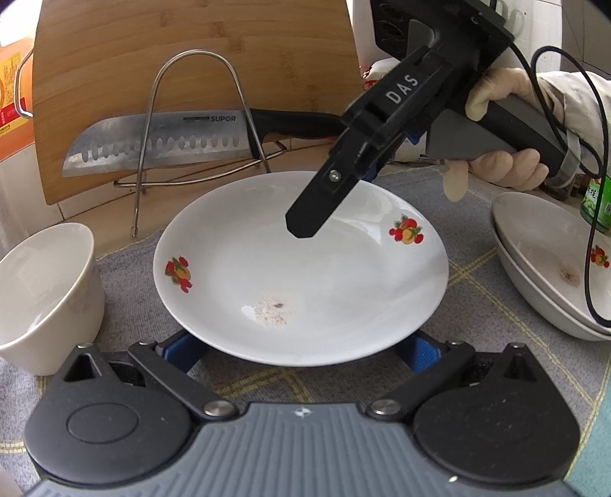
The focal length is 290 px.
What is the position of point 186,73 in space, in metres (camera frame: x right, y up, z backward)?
(-0.102, 0.160, -0.197)

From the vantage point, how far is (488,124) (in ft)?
0.447

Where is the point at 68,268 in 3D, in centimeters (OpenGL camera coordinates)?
(-16.3, -0.9, -14.8)

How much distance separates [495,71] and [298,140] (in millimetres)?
301

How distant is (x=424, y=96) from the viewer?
0.099m

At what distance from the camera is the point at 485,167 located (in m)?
0.150

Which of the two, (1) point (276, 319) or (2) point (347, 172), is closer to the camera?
(2) point (347, 172)

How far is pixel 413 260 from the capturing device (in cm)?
17.4

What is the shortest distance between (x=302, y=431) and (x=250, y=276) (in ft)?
0.437

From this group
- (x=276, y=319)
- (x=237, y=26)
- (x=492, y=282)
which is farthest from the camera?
(x=237, y=26)

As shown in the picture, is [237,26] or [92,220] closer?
[237,26]

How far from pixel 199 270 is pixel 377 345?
119 mm

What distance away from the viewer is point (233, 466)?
41 millimetres

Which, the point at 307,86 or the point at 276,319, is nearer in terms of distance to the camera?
the point at 276,319

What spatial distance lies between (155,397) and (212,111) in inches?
8.86

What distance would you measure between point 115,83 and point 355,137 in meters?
0.218

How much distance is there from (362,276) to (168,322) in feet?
0.407

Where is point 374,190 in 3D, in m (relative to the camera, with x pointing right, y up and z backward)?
(0.058, 0.053, -0.218)

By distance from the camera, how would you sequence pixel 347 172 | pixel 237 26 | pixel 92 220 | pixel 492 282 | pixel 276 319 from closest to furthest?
pixel 347 172, pixel 276 319, pixel 492 282, pixel 237 26, pixel 92 220

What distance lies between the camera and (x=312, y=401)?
121 millimetres

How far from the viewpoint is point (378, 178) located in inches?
12.15

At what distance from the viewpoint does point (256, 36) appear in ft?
0.708

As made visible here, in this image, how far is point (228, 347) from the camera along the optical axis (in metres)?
0.106
